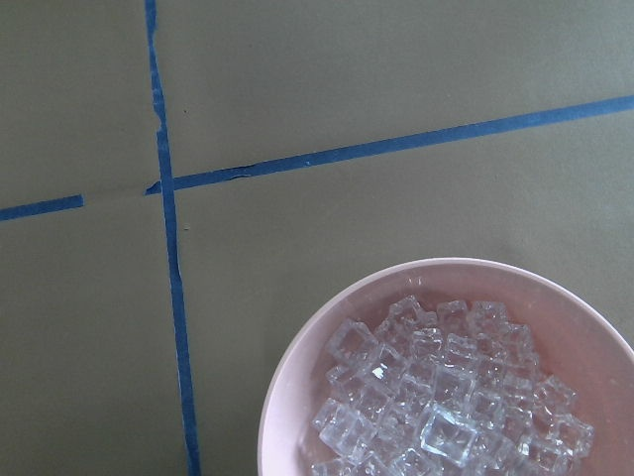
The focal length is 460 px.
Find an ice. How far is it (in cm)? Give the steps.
Position in the image: (448, 435)
Endpoints: (439, 454), (458, 415)
Apparent size = sqrt((458 - 439)**2 + (454 - 415)**2) = 43 px
Actual size ~ 2.6 cm
Depth = focal length * actual size / apparent size = 460 * 2.6 / 43 = 27.8 cm
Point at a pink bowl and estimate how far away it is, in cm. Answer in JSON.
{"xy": [581, 349], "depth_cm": 25.3}
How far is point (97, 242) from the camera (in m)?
0.370
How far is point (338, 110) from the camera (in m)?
0.357
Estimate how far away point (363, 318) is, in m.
0.295
